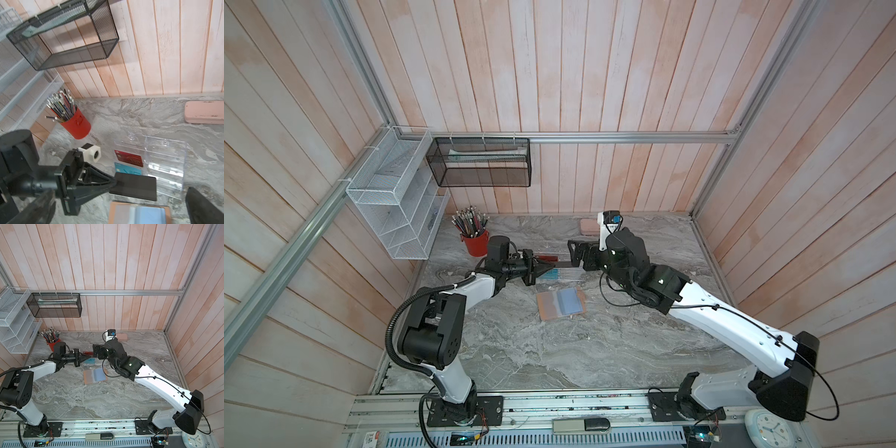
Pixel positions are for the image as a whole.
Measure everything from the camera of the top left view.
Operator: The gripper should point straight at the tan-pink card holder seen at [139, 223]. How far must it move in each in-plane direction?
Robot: Right: 1.8 inches; down: 11.2 inches.
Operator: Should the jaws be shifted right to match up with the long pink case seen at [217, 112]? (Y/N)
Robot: Y.
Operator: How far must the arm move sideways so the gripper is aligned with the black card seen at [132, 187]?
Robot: Right: 0.8 inches.
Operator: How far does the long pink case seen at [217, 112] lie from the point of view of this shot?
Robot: 16.4 inches.
